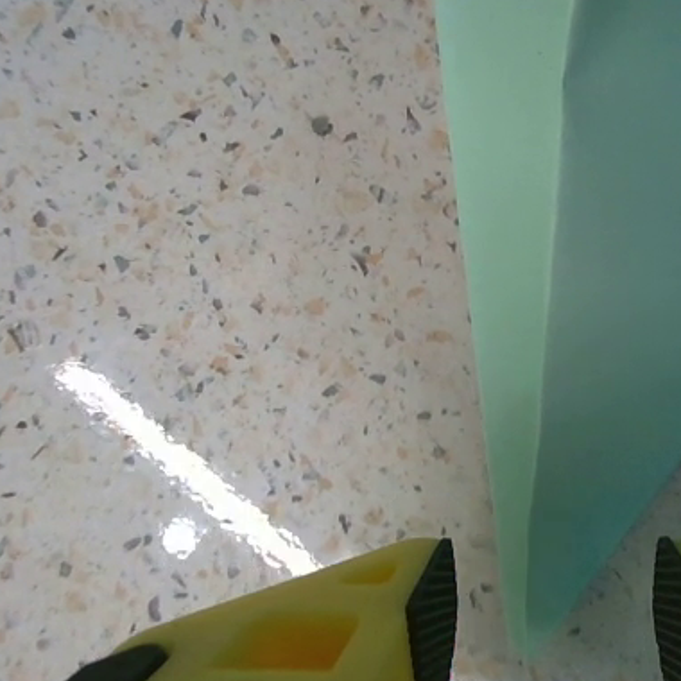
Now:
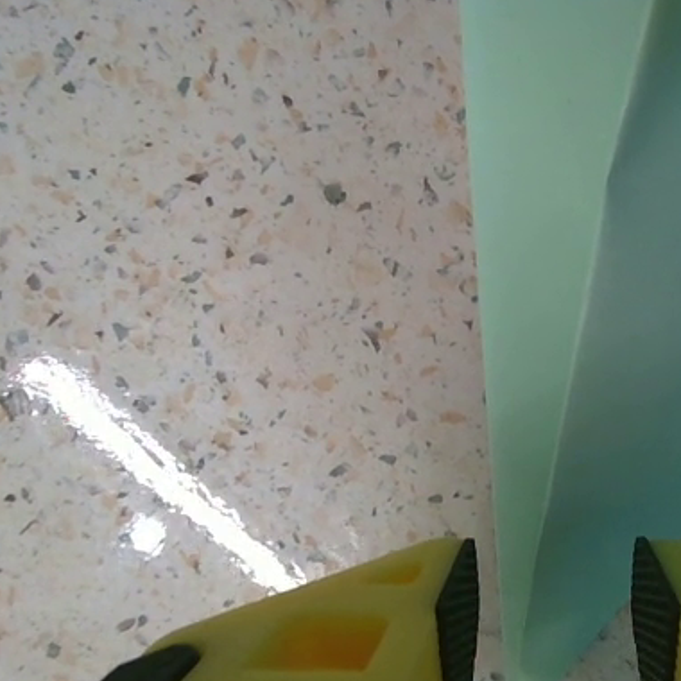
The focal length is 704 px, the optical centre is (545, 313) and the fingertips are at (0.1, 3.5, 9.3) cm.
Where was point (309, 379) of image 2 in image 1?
[301, 303]
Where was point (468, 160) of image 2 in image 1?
[443, 86]
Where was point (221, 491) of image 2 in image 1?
[219, 414]
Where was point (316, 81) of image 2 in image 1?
[302, 19]
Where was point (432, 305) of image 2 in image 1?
[417, 229]
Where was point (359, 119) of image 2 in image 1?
[343, 53]
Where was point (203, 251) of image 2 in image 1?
[198, 185]
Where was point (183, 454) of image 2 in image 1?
[183, 379]
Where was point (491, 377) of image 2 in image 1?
[474, 299]
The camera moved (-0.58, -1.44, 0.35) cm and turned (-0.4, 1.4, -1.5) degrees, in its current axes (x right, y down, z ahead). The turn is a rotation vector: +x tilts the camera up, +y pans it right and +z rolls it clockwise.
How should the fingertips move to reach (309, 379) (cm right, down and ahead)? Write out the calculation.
Match in image 1: (301, 303)
Lens distortion: small
With the camera's turn undone = (301, 303) rotated by (0.4, -1.4, 1.5) degrees = (282, 291)
Shift in y = 291 - 379 = -88 px
Pixels from centre = 291 - 313 = -22 px
Depth = (focal length · move down - pixels from centre · move ahead) / shift = (704 · (-1.44) - (-22) · 0.35) / (-88) = (-1013.76 - (-7.7)) / (-88) = -1006.06 / (-88) = 11.4 cm
Right of the camera = (x - centre x) · depth / focal length = (309 - 545) · 11.4 / 704 = -3.8 cm
Down from the camera = (y - centre y) · depth / focal length = (379 - 313) · 11.4 / 704 = 1.1 cm
Offset = (right, down, depth) - fingertips = (-3.8, 1.1, 11.4) - (0.1, 3.5, 9.3) = (-3.9, -2.4, 2.1) cm
Is that point where the fingertips would close? no
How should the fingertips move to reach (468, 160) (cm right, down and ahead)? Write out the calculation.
Match in image 1: (443, 86)
Lens distortion: small
With the camera's turn undone = (443, 86) rotated by (0.4, -1.4, 1.5) degrees = (431, 77)
Shift in y = 77 - 160 = -83 px
Pixels from centre = 77 - 313 = -236 px
Depth = (focal length · move down - pixels from centre · move ahead) / shift = (704 · (-1.44) - (-236) · 0.35) / (-83) = (-1013.76 - (-82.6)) / (-83) = -931.16 / (-83) = 11.2 cm
Right of the camera = (x - centre x) · depth / focal length = (468 - 545) · 11.2 / 704 = -1.2 cm
Down from the camera = (y - centre y) · depth / focal length = (160 - 313) · 11.2 / 704 = -2.4 cm
Offset = (right, down, depth) - fingertips = (-1.2, -2.4, 11.2) - (0.1, 3.5, 9.3) = (-1.3, -5.9, 1.9) cm
Is that point where the fingertips would close? no
